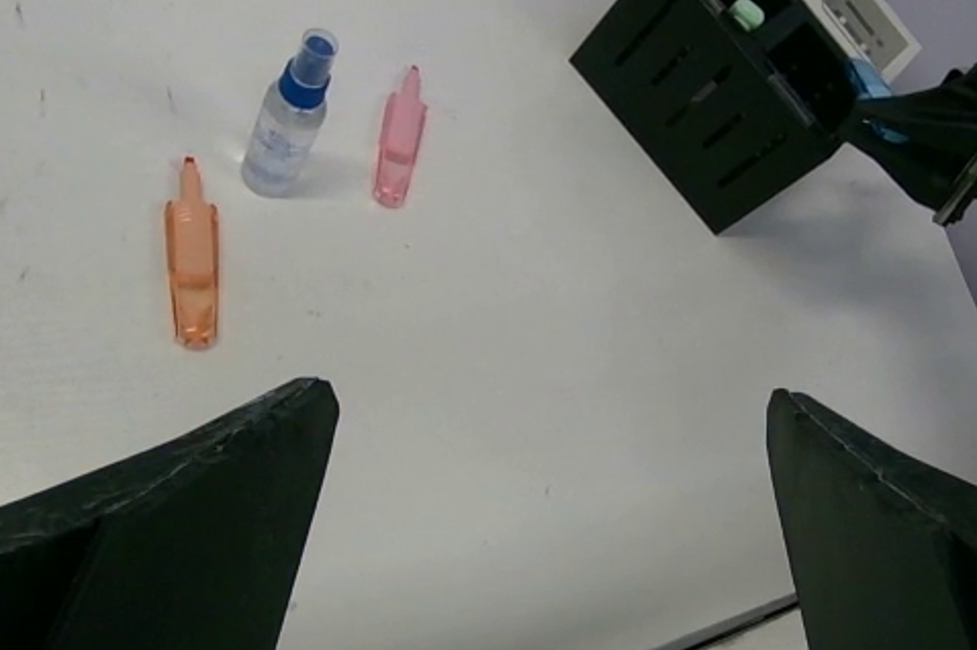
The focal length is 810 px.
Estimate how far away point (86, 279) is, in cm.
41.1
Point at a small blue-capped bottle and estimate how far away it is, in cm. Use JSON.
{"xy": [295, 109], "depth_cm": 40.7}
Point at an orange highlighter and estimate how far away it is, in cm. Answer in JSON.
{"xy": [191, 217], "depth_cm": 43.8}
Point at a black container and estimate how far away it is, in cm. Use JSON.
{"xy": [734, 111], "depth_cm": 58.1}
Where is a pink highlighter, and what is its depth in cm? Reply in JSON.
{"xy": [403, 119], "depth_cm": 53.2}
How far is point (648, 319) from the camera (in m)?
0.592
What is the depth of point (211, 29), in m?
0.497
